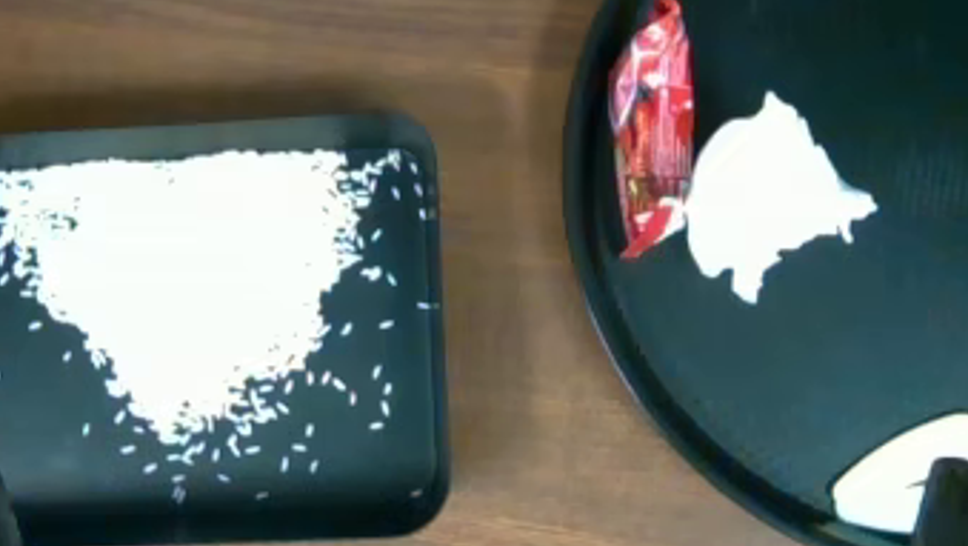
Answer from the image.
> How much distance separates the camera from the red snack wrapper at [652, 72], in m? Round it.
Maybe 0.42 metres.
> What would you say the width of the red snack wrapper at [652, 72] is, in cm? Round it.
Looks like 4 centimetres.
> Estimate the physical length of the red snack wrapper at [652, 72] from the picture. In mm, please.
I'd put the red snack wrapper at [652, 72] at 100 millimetres.
